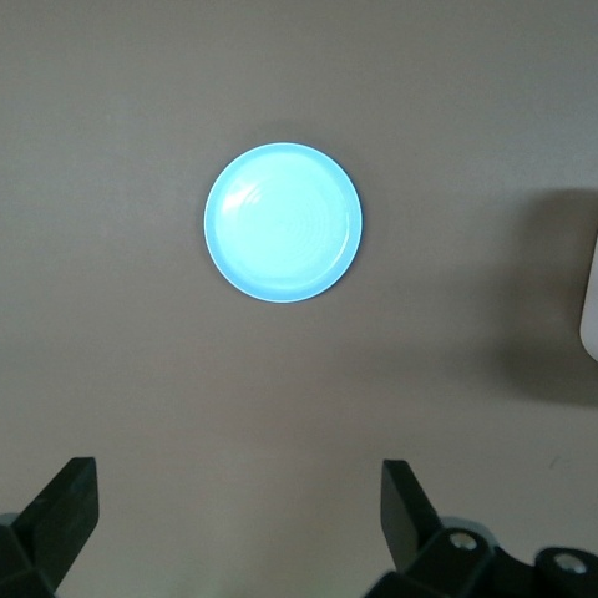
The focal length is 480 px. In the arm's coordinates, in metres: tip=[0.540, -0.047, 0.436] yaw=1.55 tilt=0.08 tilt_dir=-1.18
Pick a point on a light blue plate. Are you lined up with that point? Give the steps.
Light blue plate: at (283, 212)
Spot straight below the gripper: (289, 311)
Offset right in the image: about -0.004 m
Offset up in the image: about 0.120 m
Image right, in the arm's axes = (cos(yaw), sin(yaw)) = (cos(1.55), sin(1.55)) = (0.021, 1.000)
Image up, in the arm's axes = (-sin(yaw), cos(yaw)) = (-1.000, 0.021)
Move = offset right * image right + offset up * image up = -0.004 * (0.021, 1.000) + 0.120 * (-1.000, 0.021) = (-0.120, -0.001) m
New position = tip + move = (0.540, -0.047) + (-0.120, -0.001) = (0.420, -0.048) m
Distance to move = sqrt((-0.120)^2 + (-0.001)^2) = 0.120 m
Lined up (within 0.02 m)? 0.120 >= 0.02, so no
